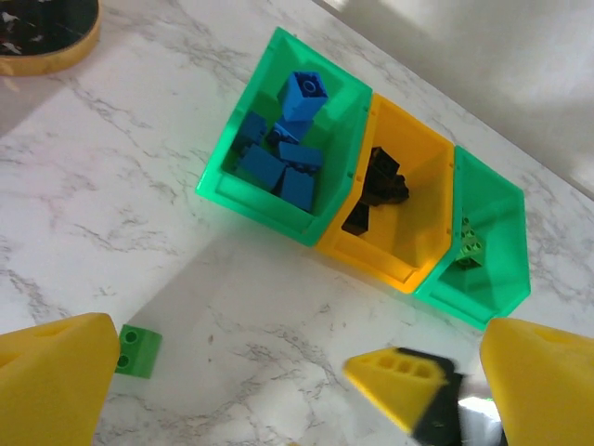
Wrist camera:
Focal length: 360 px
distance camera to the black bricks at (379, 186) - 403 millimeters
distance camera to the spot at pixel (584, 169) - 702 millimeters
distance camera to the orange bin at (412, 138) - 422 millimeters
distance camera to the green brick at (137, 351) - 248 millimeters
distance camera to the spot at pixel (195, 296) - 309 millimeters
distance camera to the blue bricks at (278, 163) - 355 millimeters
